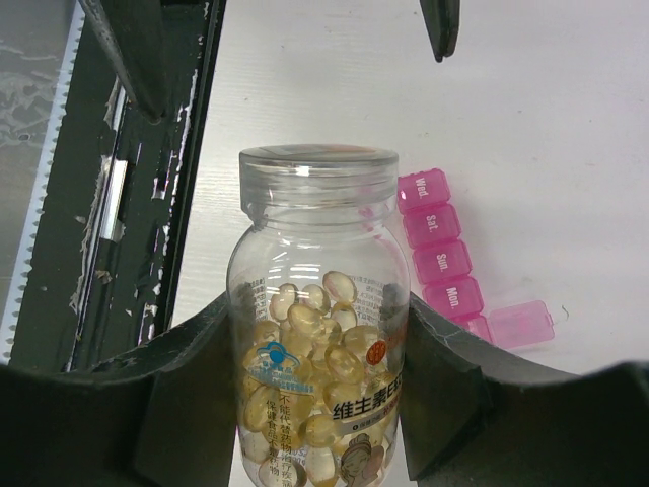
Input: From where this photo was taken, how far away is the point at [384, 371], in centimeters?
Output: ~9.8 centimeters
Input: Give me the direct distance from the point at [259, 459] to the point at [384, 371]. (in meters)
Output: ~0.039 meters
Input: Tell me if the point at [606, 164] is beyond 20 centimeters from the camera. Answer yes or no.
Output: Yes
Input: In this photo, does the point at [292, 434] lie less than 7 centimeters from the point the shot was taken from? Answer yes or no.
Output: No
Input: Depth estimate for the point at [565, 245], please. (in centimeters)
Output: ~31.0 centimeters
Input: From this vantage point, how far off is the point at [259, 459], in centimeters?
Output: ~10.1 centimeters
